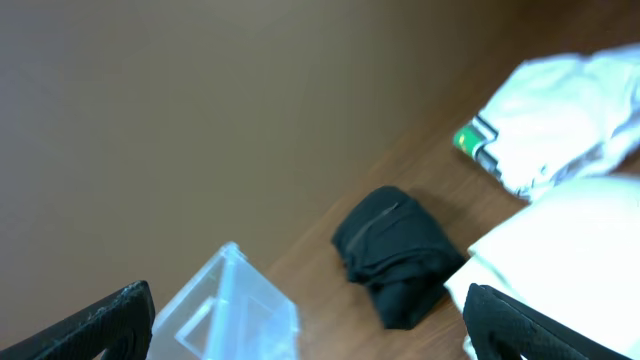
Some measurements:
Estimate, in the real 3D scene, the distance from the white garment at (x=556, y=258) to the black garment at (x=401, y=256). 0.121 m
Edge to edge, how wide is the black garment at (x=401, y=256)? 0.095 m
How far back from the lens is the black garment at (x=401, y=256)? 0.294 m
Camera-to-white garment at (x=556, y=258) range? 0.197 m
